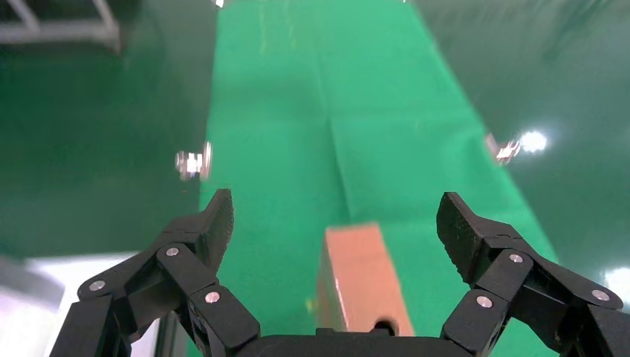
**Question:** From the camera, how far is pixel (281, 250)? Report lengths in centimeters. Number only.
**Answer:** 58.5

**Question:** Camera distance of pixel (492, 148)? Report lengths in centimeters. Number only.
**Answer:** 70.0

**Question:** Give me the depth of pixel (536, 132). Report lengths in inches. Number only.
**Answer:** 28.4

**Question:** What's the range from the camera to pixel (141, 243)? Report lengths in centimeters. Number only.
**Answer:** 63.1

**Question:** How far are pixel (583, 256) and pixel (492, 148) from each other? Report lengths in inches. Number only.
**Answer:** 10.3

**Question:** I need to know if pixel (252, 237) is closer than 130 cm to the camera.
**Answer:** yes

